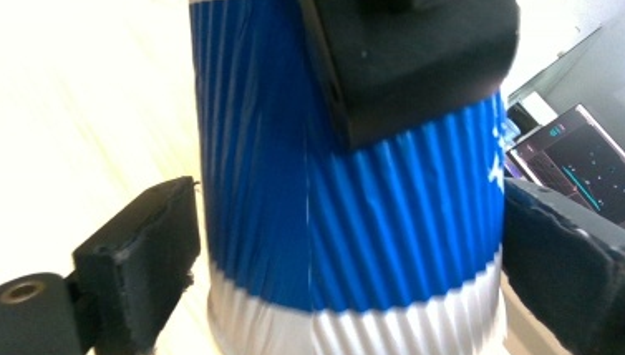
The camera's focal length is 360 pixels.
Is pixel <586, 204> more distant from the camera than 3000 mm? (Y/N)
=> N.
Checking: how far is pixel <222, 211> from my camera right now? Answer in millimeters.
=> 62 mm.
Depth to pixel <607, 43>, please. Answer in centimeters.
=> 342.5 cm.
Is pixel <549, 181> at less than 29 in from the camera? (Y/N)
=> N.
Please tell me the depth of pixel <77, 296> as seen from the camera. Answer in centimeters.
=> 6.2 cm.
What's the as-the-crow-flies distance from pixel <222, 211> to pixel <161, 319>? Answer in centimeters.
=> 2.9 cm.
